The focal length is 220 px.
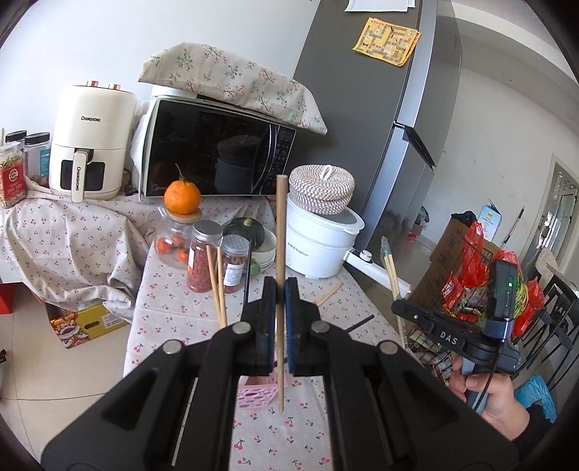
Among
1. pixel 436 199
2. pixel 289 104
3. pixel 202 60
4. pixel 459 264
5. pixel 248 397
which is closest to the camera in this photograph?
pixel 248 397

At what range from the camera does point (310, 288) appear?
21.51 inches

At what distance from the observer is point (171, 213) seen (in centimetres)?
42.0

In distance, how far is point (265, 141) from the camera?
1.985ft

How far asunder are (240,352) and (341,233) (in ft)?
1.542

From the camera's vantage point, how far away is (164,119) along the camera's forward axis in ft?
1.295

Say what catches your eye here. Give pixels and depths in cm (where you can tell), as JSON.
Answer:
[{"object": "table stand spice jars", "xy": [205, 254]}, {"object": "grey fridge", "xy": [365, 109], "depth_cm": 63.8}, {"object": "microwave", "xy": [217, 149], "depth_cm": 52.9}, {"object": "single bare wooden chopstick", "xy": [280, 232], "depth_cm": 13.0}, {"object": "pink perforated utensil holder", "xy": [255, 395], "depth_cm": 21.5}, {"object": "green squash", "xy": [250, 232]}]

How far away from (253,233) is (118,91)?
1.573ft

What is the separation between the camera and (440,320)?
15.4 cm

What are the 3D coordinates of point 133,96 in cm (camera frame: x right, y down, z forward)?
(-35.6, -32.0, 38.3)

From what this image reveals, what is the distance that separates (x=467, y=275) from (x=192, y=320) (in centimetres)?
61.4

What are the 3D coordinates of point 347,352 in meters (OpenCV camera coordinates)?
(0.023, 0.042, 0.065)

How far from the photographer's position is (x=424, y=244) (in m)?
2.351

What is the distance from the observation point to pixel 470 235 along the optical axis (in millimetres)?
399

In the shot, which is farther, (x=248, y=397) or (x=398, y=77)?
(x=398, y=77)

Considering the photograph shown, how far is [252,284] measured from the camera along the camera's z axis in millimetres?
497

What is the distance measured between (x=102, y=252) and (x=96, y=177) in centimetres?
18.5

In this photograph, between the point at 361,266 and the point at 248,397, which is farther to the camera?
the point at 361,266
